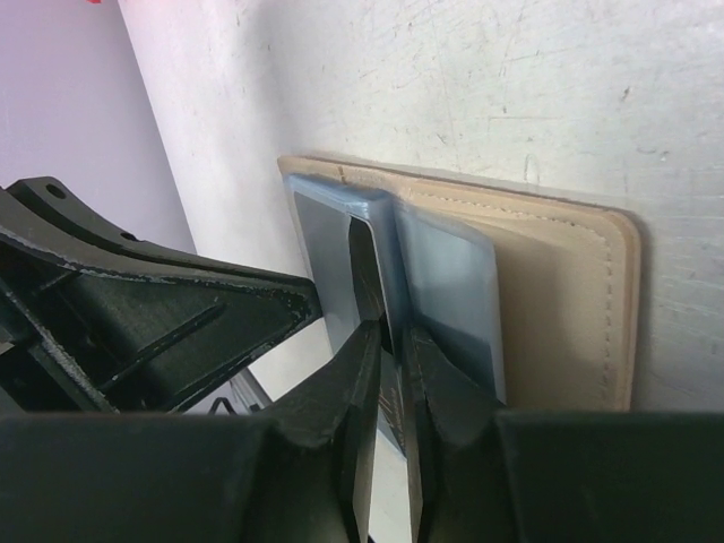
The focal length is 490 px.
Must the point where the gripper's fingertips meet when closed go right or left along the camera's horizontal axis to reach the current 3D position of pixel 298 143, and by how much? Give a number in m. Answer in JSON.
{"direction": "left", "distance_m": 0.034}

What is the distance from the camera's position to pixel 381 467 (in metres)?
0.233

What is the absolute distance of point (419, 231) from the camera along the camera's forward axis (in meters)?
0.128

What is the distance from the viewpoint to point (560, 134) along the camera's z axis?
8.1 cm

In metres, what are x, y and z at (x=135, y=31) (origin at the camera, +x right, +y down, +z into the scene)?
(-0.255, -0.272, 0.572)

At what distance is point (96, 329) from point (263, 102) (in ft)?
0.386

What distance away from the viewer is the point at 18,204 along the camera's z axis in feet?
0.584

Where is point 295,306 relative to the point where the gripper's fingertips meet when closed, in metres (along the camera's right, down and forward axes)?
(-0.034, -0.005, 0.042)

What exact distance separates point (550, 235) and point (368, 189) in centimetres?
7.0

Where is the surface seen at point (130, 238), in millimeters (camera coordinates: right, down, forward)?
(-94, -14, 208)

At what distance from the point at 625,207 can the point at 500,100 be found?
0.033m

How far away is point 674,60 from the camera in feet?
0.200

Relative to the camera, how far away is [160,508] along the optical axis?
31mm

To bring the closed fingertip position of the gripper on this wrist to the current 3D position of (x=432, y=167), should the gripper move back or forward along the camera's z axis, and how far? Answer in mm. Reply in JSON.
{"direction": "back", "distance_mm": 29}

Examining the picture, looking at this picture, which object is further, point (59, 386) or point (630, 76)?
point (59, 386)

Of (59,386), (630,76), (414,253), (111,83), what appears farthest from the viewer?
(111,83)

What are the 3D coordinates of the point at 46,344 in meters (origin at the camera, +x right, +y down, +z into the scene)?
(-0.104, 0.024, 0.171)

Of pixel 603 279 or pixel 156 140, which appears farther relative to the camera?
pixel 156 140

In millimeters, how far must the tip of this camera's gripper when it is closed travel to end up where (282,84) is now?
111

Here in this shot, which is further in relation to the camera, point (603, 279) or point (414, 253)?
point (414, 253)

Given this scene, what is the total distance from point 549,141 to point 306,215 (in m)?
0.110

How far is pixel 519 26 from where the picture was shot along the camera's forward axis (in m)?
0.083

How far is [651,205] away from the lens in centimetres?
7.0

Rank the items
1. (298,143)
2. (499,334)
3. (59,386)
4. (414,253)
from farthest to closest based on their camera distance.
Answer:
1. (298,143)
2. (59,386)
3. (414,253)
4. (499,334)

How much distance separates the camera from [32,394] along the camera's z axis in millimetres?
171

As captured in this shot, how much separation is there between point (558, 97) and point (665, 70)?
1.9cm

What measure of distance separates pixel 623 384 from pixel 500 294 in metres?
0.032
